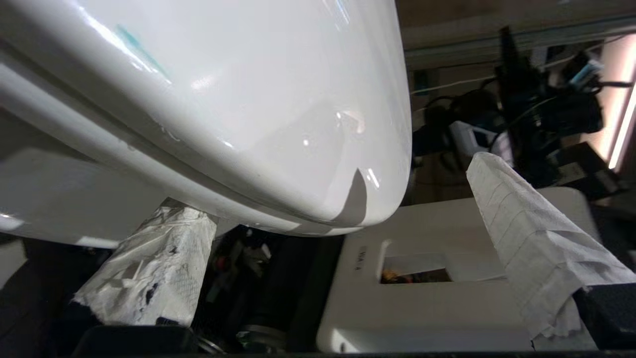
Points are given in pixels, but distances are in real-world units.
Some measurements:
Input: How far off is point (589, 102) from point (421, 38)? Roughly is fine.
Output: 0.81 m
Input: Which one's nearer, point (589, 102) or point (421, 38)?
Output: point (589, 102)
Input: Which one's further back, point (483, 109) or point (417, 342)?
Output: point (483, 109)
